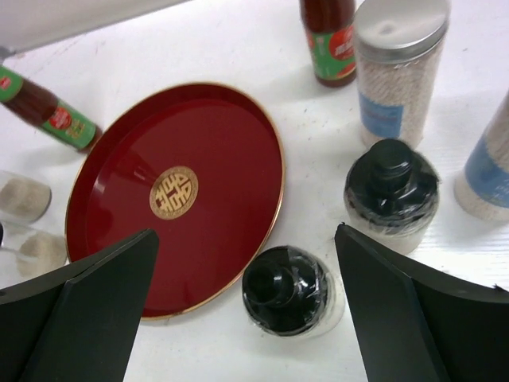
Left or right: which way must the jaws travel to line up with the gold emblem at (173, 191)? left
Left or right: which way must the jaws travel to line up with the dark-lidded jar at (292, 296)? right
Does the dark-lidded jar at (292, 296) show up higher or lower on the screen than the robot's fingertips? lower
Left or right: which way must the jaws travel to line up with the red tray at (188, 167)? left
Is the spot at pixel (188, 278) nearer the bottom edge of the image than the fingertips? yes
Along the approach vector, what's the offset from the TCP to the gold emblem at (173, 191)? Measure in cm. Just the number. 17.6
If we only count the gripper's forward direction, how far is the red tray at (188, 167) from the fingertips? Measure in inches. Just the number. 8.0
